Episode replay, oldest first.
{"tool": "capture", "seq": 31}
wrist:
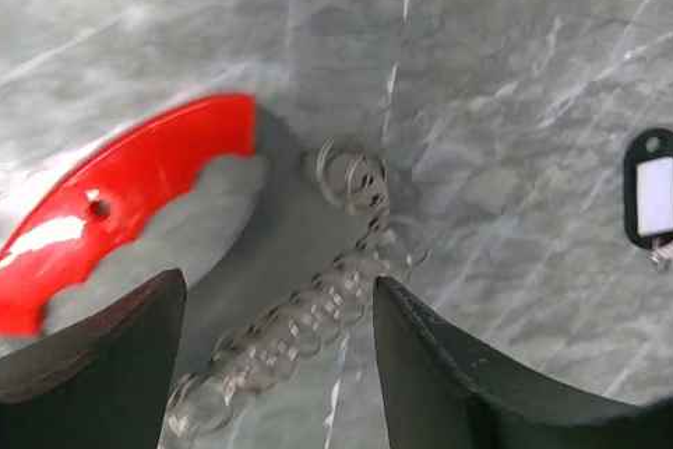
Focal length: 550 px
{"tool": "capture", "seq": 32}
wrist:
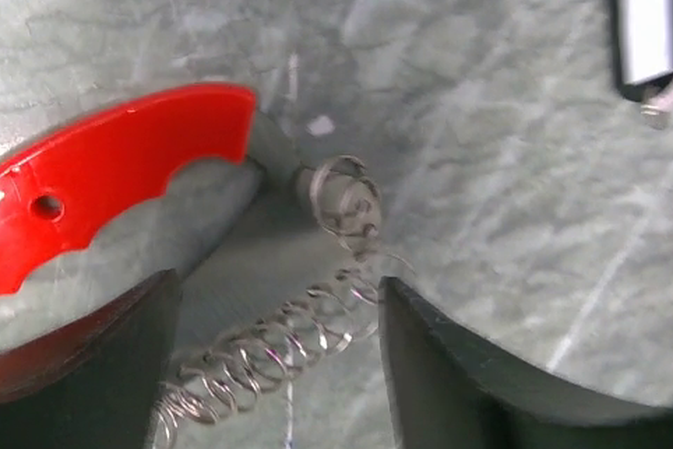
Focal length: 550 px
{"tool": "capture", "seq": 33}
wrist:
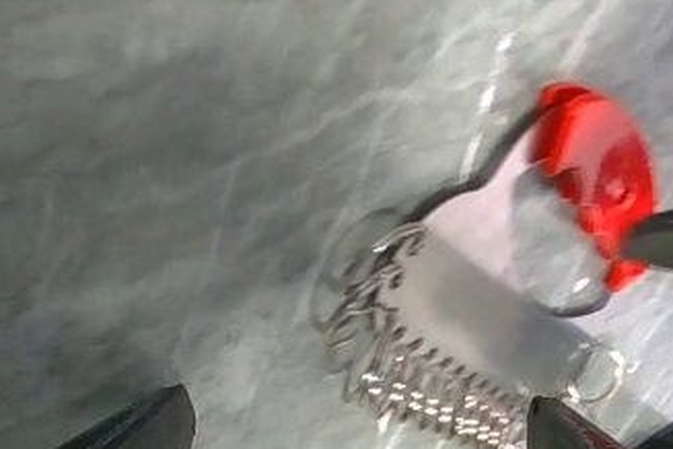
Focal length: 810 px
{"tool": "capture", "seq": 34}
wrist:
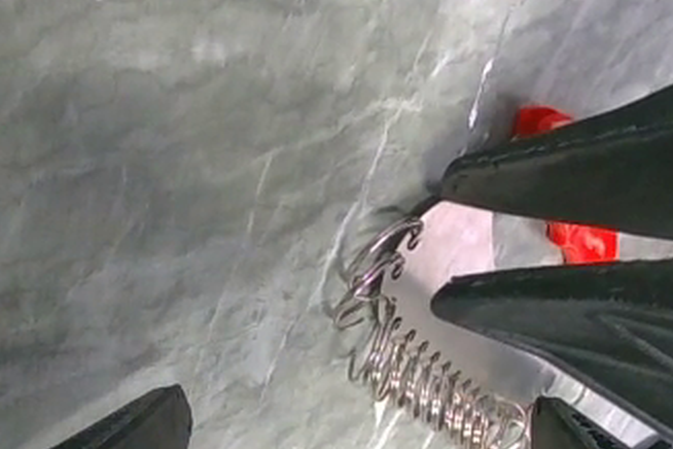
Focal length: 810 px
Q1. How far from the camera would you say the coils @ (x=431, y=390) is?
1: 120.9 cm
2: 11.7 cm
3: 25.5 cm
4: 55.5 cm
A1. 3

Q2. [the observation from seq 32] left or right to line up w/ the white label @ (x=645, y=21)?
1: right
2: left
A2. 1

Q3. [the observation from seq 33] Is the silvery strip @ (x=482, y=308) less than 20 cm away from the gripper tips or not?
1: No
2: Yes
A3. 2

